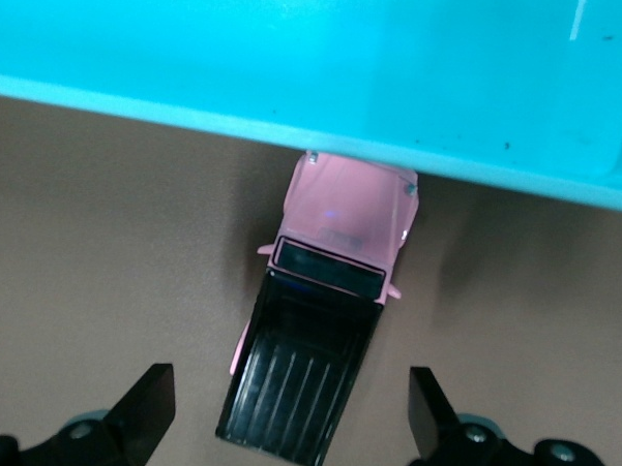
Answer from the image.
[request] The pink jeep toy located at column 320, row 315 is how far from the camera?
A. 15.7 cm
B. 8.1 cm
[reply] A.
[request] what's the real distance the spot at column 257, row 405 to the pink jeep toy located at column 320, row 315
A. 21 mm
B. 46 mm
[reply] B.
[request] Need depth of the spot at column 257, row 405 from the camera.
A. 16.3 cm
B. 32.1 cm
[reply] A.
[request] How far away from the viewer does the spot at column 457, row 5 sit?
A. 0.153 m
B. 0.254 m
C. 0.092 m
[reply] A.
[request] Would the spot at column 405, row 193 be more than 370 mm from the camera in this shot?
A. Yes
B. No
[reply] B.
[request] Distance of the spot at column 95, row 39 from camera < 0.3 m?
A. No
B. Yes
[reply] B.
